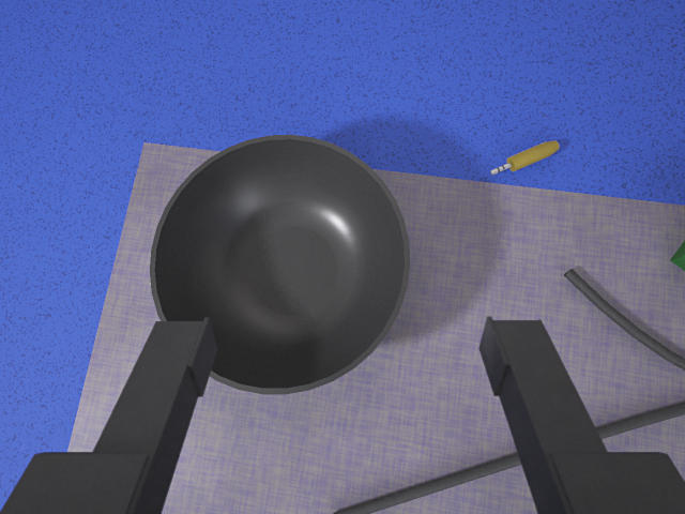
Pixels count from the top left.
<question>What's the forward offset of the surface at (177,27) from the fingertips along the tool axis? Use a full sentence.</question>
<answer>Along the tool axis, the surface at (177,27) sits beyond the tool tip by 281 mm.</answer>
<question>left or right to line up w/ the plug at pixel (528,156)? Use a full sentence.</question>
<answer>To bring the tool in line with the plug at pixel (528,156), nudge it right.</answer>
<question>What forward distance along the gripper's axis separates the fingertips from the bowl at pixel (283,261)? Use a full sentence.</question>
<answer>For the fingertips to be even with the bowl at pixel (283,261), the arm must advance 141 mm.</answer>
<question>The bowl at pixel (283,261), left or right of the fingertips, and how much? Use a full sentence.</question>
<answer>The sideways correction needed to align the end effector with the bowl at pixel (283,261) is 41 mm left.</answer>
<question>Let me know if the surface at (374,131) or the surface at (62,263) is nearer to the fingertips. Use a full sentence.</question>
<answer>The fingertips lie closer to one of the surface at (374,131) and the surface at (62,263): the surface at (374,131).</answer>
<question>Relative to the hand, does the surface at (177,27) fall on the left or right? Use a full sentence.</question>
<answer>Horizontally, the surface at (177,27) is offset from the gripper to the left.</answer>
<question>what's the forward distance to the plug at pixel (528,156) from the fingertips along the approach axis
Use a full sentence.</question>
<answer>Along the gripper's pointing direction, the plug at pixel (528,156) lies ahead of the fingertips by 177 mm.</answer>
